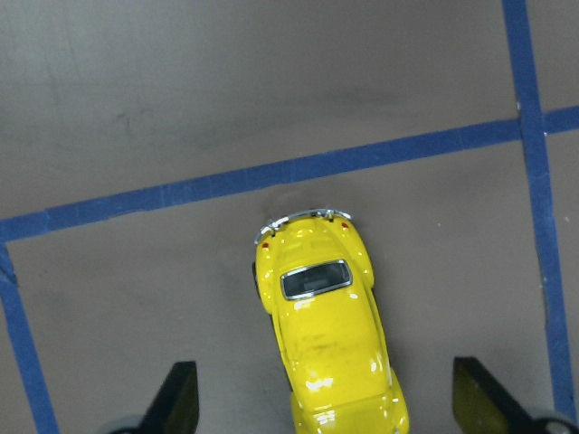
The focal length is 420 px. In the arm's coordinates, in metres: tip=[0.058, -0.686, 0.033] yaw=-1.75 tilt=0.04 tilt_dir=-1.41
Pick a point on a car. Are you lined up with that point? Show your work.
Car: at (312, 266)
Spot straight below the gripper: (322, 368)
Offset right in the picture ≈ -0.003 m
Offset up in the picture ≈ 0.040 m
Picture right, in the arm's axes = (cos(yaw), sin(yaw)) = (cos(-1.75), sin(-1.75)) = (-0.178, -0.984)
Picture up, in the arm's axes = (-sin(yaw), cos(yaw)) = (0.984, -0.178)
Move = offset right × picture right + offset up × picture up = -0.003 × (-0.178, -0.984) + 0.040 × (0.984, -0.178) = (0.040, -0.004) m
Target = tip + move = (0.058, -0.686) + (0.040, -0.004) = (0.098, -0.690) m
Distance to move = √(0.040² + (-0.004)²) = 0.040 m
Lined up (within 0.02 m)? 0.040 ≥ 0.02, so no
